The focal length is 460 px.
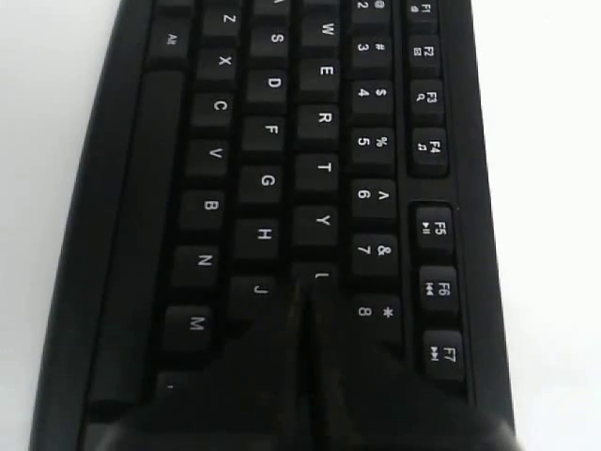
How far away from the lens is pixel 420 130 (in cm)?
15.8

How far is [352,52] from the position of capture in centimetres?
17.0

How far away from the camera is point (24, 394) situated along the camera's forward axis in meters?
0.155

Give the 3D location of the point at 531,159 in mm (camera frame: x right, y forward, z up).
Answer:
(88, 177, 18)

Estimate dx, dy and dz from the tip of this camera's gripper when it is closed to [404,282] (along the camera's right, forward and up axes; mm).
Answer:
(31, 24, 10)

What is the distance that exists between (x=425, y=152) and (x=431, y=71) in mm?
32

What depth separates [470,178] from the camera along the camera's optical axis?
155mm

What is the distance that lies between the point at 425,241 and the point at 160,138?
98mm

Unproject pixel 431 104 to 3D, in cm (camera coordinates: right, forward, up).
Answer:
(4.6, 16.1, 3.5)

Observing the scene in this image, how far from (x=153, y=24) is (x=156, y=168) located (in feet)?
0.204

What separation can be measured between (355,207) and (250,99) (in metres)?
0.055

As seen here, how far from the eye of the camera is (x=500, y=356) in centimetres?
13.7

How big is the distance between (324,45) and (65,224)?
117mm

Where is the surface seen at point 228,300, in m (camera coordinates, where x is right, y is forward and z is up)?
(-0.022, 0.143, -0.029)

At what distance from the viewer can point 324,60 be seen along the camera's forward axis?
0.170m

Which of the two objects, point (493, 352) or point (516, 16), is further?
point (516, 16)

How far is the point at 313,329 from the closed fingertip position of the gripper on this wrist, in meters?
0.031

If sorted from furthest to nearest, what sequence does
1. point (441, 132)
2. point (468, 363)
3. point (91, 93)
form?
point (91, 93) → point (441, 132) → point (468, 363)

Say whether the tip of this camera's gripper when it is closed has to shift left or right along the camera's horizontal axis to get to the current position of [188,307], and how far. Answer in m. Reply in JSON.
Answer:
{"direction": "left", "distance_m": 0.036}

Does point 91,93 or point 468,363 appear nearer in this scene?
point 468,363

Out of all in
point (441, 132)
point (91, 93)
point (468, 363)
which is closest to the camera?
point (468, 363)

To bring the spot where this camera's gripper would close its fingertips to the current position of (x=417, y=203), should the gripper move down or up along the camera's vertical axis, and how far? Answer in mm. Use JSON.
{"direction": "up", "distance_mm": 35}

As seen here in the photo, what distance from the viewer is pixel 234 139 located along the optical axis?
0.164m

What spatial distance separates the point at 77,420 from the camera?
136 mm

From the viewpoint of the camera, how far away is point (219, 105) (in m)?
0.167

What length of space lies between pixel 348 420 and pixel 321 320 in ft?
0.120
